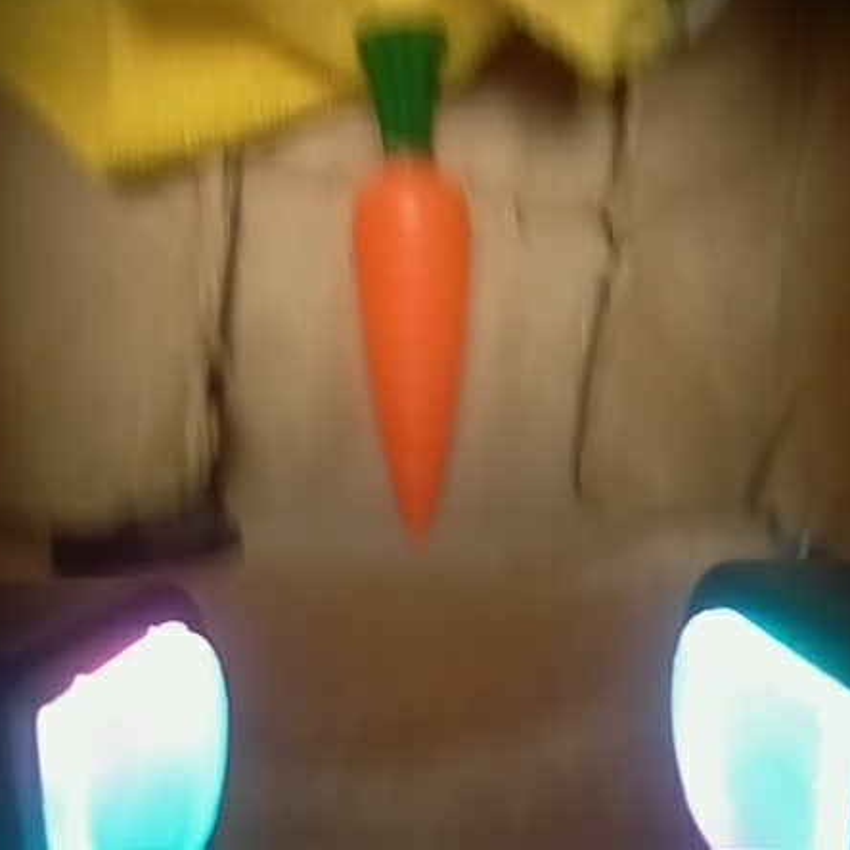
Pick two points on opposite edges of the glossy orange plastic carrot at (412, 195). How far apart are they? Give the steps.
True size ≈ 12.8 cm
Endpoints: (412, 10), (412, 533)
Apparent size = 533 − 10 = 523 px
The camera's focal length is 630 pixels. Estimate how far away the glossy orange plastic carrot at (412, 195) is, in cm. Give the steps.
Distance from the camera = focal length × true size ÷ apparent size = 630 × 12.8 ÷ 523 = 15.4 cm
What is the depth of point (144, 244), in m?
0.161
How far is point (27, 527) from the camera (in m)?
0.165
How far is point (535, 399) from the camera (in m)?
0.174
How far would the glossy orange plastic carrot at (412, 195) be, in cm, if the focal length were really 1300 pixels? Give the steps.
Distance from the camera = focal length × true size ÷ apparent size = 1300 × 12.8 ÷ 523 = 31.8 cm
